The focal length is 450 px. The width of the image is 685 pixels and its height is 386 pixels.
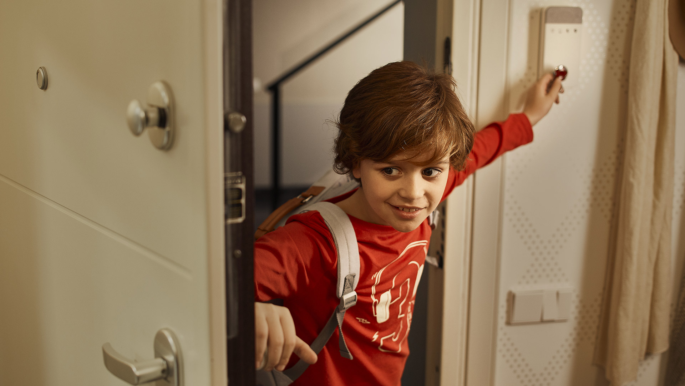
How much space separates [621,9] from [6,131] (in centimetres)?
155

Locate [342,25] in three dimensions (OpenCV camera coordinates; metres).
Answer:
(0.00, -1.68, 4.54)

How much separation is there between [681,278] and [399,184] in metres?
1.11

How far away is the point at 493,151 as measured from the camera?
116cm

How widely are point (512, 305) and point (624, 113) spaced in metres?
0.64

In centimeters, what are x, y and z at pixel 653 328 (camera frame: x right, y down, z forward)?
(93, 41, 135)

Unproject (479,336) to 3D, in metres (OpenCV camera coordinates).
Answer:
(0.40, 0.42, 1.31)

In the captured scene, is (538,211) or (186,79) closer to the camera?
(186,79)

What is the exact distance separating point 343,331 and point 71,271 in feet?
1.78

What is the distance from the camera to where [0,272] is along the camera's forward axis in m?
1.10

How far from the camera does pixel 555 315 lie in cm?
135

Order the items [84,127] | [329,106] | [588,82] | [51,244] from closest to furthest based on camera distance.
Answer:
[84,127], [51,244], [588,82], [329,106]

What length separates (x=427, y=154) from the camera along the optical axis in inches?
33.1

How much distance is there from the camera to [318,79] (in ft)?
14.7

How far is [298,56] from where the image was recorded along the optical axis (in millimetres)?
4527

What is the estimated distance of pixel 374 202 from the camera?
2.91 ft

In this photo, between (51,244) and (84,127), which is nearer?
(84,127)

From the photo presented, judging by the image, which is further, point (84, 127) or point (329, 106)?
point (329, 106)

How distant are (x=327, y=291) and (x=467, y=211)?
0.53m

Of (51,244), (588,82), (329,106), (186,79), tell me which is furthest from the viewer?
(329,106)

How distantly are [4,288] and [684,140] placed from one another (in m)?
1.89

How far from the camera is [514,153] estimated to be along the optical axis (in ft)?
4.15

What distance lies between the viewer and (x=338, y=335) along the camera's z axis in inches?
39.1
